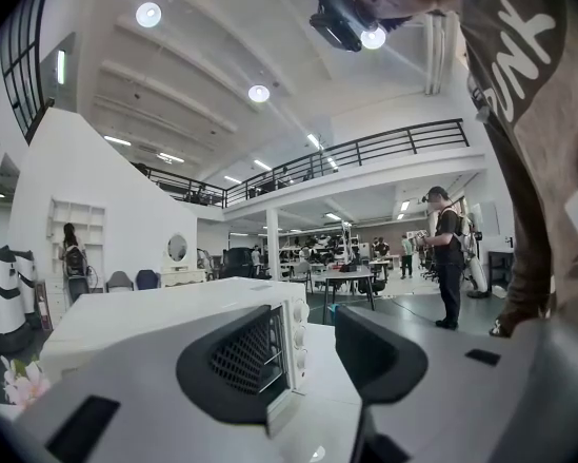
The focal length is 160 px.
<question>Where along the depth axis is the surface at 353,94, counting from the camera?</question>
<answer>3.10 m</answer>
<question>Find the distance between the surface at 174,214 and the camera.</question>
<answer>3.09 m</answer>
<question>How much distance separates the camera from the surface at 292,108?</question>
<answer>3.76 m</answer>
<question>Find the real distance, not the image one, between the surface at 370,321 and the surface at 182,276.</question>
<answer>3.64 m</answer>
